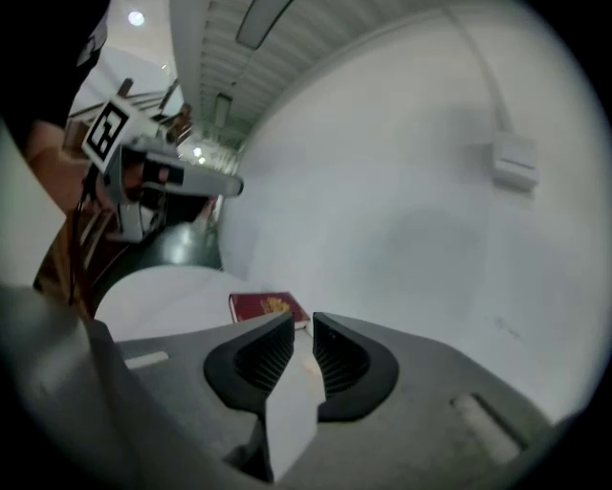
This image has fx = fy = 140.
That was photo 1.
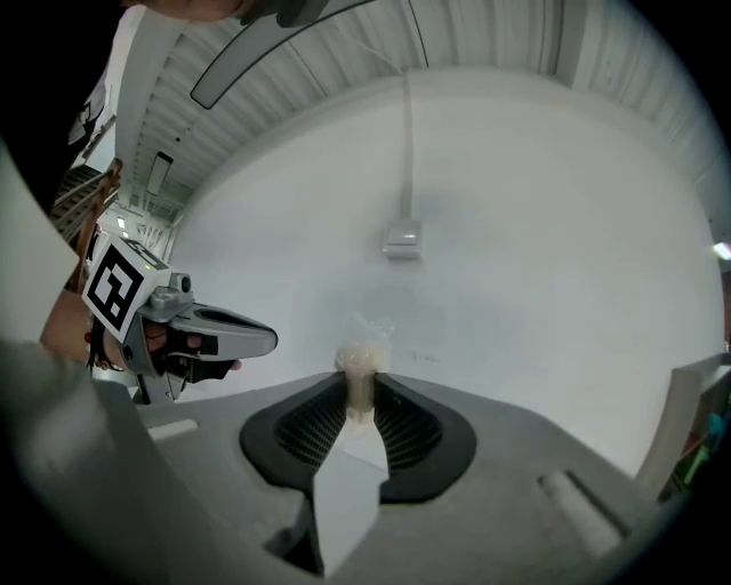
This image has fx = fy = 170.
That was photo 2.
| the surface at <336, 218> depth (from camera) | 51 cm |
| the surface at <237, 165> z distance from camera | 106 cm |
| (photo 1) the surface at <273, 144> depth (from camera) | 98 cm |
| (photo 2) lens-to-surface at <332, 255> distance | 48 cm |
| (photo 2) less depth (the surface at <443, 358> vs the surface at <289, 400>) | The surface at <289, 400> |
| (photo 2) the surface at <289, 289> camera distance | 53 cm |
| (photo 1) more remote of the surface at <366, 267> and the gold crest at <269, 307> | The gold crest at <269, 307> |
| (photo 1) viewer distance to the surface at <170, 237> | 223 cm |
